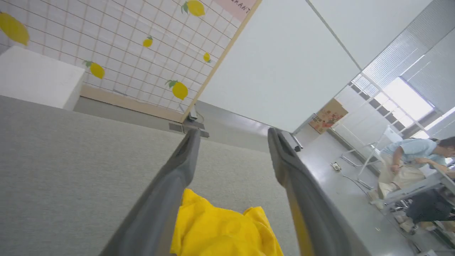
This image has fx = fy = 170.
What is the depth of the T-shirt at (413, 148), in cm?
177.9
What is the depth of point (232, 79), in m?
1.11
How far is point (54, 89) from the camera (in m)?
0.53
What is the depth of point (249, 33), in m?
0.94
